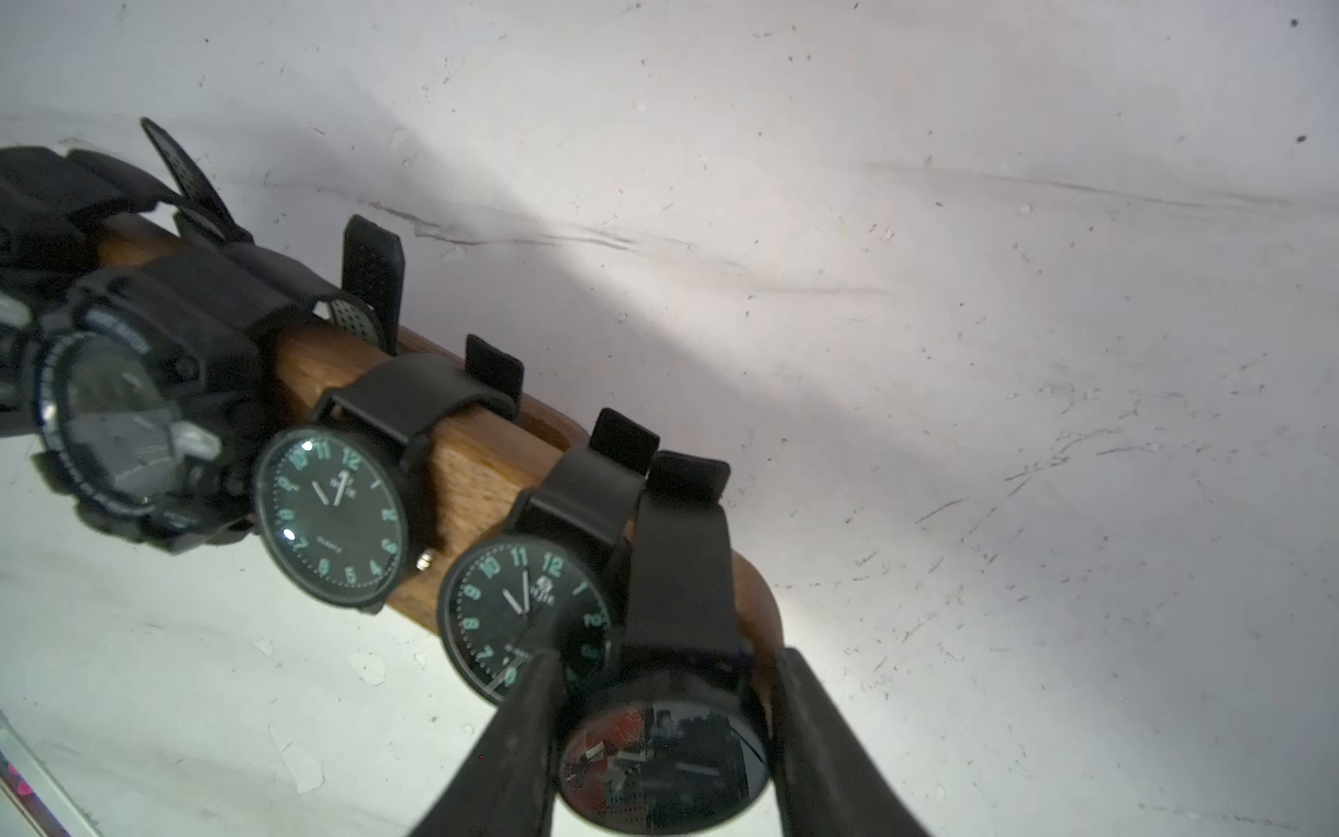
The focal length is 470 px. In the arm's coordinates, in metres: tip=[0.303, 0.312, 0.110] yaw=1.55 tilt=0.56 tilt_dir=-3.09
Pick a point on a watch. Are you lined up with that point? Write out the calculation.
Watch: pixel (662, 758)
Where the gripper would land: (663, 676)
Offset right in the image ≈ 0.000 m
Offset up in the image ≈ -0.007 m
Image right, in the arm's axes = (cos(yaw), sin(yaw)) = (cos(1.55), sin(1.55)) = (0.021, 1.000)
Image up, in the arm's axes = (-sin(yaw), cos(yaw)) = (-1.000, 0.021)
Move = offset right × image right + offset up × image up = 0.000 × (0.021, 1.000) + (-0.007) × (-1.000, 0.021) = (0.007, 0.000) m
Target = tip + move = (0.303, 0.312) + (0.007, 0.000) = (0.310, 0.312) m
Distance to move = √(0.007² + 0.000²) = 0.007 m
Lined up (within 0.02 m)? 0.007 < 0.02, so yes
